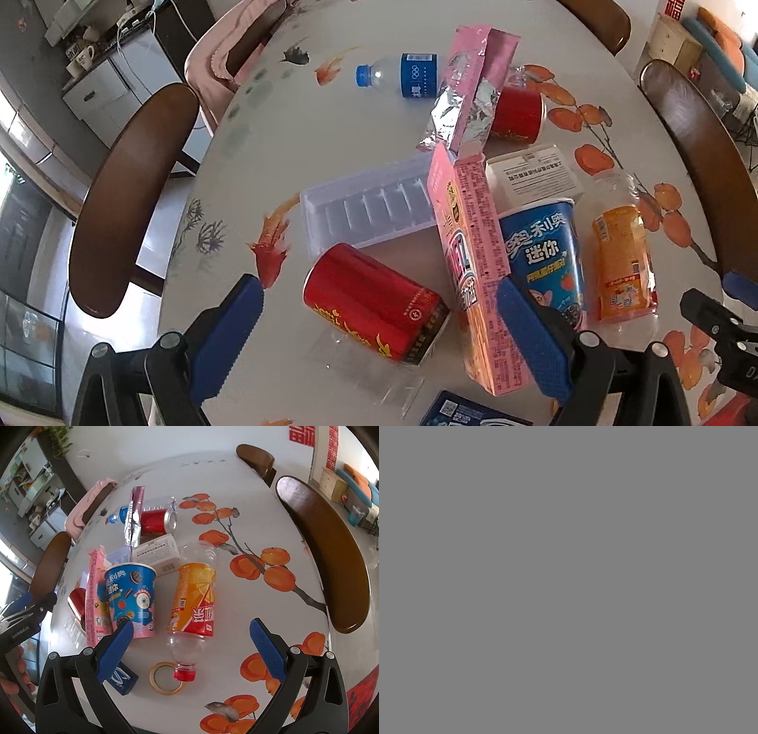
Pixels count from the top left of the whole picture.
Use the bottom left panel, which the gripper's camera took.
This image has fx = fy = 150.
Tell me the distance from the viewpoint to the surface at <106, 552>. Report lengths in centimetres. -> Approx. 37.0 cm
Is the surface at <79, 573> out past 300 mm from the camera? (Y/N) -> Y
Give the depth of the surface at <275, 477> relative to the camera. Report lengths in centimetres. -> Approx. 39.7 cm
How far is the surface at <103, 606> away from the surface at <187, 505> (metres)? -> Approx. 0.343 m
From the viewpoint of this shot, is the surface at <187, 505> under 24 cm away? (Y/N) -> N
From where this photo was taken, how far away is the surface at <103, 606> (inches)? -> Approx. 8.0 in
